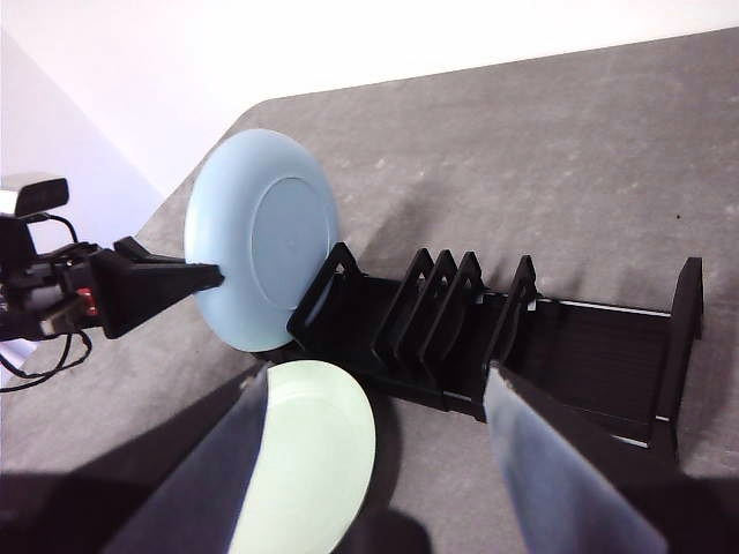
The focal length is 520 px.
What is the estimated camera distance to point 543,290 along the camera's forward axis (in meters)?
0.469

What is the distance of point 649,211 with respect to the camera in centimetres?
47.3

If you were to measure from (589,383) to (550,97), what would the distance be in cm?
39.8

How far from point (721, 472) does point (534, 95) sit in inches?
19.24

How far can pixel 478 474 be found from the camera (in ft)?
1.276

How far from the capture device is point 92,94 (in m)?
1.298

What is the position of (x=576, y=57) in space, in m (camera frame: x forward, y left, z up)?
(0.675, -0.255, 0.282)

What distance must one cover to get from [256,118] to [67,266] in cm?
70.4

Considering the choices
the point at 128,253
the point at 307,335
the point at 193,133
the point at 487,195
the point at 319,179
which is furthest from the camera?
the point at 193,133

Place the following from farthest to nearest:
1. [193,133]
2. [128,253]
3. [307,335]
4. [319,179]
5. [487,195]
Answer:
1. [193,133]
2. [487,195]
3. [307,335]
4. [319,179]
5. [128,253]

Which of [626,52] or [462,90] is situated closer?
[626,52]

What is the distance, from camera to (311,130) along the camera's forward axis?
0.869 meters

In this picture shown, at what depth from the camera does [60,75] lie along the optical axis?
1.289 m

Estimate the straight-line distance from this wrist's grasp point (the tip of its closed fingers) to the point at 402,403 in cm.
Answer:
33.7

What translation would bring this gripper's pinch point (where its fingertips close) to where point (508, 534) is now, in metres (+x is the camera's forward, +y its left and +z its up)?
(0.221, -0.088, -0.150)

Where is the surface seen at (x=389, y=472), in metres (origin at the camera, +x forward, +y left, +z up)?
(0.422, -0.009, -0.160)

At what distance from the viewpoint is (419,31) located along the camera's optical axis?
0.772 meters

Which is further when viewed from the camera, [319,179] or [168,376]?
[168,376]

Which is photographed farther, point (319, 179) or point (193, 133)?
point (193, 133)

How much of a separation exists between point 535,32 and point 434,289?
0.462m

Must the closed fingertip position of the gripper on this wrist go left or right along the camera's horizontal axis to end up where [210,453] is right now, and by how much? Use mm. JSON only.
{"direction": "left", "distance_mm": 30}

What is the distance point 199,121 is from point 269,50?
0.342 m

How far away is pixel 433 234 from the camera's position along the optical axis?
581 millimetres

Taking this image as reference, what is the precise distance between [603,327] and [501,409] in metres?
0.331

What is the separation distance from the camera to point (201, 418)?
97mm

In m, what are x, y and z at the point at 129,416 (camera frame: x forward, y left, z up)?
(0.603, 0.287, -0.163)

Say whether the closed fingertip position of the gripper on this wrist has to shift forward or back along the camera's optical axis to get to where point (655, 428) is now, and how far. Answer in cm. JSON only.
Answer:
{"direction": "forward", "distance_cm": 16.0}
